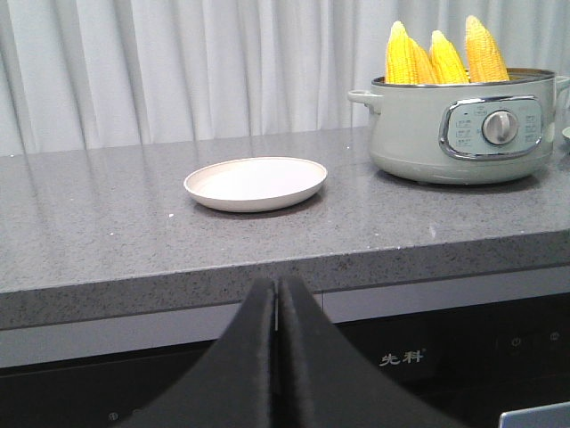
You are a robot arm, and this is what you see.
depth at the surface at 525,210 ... 499 mm
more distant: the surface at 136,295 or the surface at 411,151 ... the surface at 411,151
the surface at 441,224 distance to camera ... 480 mm
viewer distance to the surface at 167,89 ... 977 mm
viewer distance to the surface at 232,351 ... 81 mm
